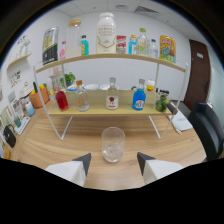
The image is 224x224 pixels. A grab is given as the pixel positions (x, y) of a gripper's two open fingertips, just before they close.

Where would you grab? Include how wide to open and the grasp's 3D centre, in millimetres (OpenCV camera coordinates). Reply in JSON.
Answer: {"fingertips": [[98, 140], [127, 141]], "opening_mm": 82, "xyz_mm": [3, 82, 242]}

